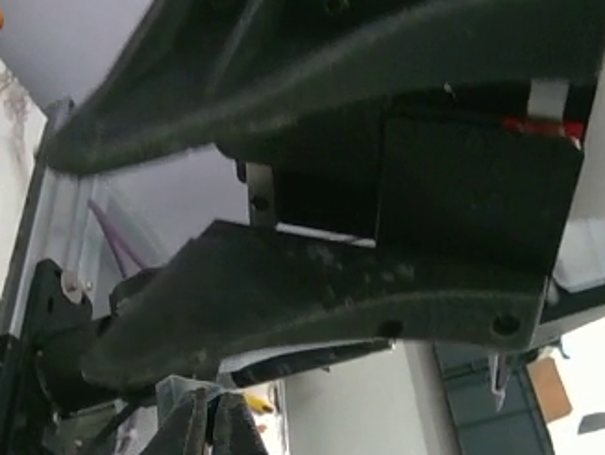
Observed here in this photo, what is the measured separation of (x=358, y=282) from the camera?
0.638 ft

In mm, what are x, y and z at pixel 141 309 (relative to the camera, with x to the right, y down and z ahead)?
(-41, 21, 182)

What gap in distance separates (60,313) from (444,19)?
48.2 centimetres

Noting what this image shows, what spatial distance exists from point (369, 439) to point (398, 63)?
8.019 ft

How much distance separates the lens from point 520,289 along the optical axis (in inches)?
7.80

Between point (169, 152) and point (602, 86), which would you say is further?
point (602, 86)

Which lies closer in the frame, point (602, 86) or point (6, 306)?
point (602, 86)

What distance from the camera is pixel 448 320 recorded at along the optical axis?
0.660ft

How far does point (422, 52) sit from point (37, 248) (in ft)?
1.61

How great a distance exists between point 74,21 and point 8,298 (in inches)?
10.64

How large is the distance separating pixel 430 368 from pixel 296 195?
2.46 metres

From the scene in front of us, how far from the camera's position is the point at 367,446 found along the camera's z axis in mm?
2452

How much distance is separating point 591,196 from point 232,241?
9.9 cm

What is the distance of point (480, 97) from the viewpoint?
19.1 cm

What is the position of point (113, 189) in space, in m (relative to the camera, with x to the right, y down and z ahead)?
(-0.200, -0.040, 0.764)

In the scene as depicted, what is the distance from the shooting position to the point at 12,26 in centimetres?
65.2

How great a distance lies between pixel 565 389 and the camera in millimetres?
2530

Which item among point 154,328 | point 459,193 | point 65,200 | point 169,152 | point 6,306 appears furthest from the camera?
point 65,200

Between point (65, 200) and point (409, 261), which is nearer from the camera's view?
point (409, 261)

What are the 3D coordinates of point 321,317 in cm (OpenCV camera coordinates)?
(0.5, 2.3, 18.7)

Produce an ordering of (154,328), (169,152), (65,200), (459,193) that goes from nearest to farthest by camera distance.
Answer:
(169,152)
(154,328)
(459,193)
(65,200)

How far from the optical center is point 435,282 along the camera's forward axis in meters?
0.20

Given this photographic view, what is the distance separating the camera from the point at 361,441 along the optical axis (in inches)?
97.21
